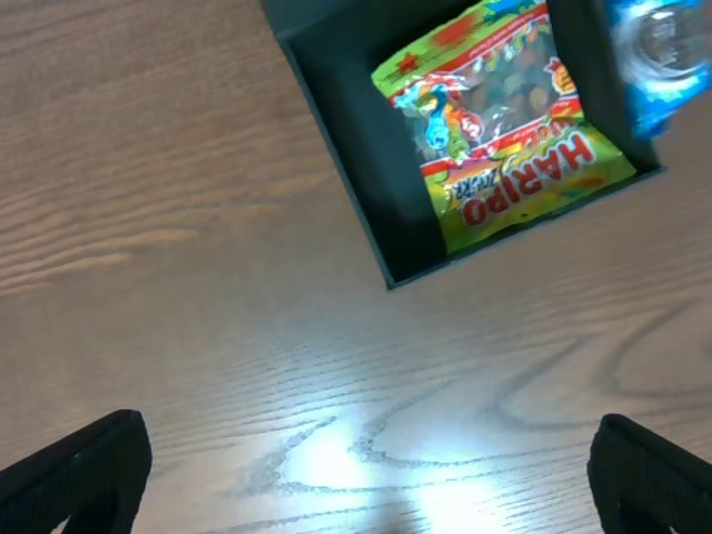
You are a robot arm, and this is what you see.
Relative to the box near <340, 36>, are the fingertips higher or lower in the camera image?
In the camera image, the fingertips appear lower than the box near <340, 36>.
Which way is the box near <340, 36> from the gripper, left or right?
Going by the photo, left.
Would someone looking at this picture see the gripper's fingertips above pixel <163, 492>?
Yes.
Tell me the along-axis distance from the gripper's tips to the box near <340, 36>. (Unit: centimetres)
Close to 30.4 centimetres.
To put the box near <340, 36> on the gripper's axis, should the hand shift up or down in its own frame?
Move up.
